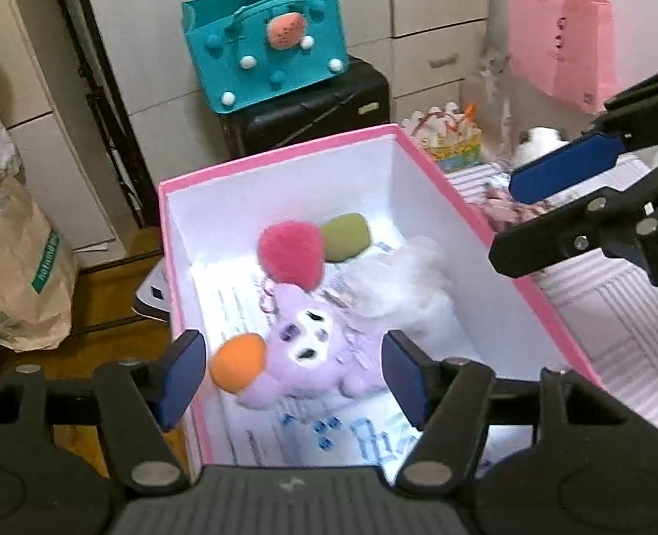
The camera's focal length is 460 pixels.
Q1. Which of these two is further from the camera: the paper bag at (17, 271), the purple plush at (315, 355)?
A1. My answer is the paper bag.

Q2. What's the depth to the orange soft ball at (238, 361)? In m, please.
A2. The depth is 0.321 meters.

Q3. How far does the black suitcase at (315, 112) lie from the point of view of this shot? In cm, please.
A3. Somewhere near 90.0 centimeters.

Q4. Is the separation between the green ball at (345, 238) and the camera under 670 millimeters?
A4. yes

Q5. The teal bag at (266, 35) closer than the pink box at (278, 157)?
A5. no

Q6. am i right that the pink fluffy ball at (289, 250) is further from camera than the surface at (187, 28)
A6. no

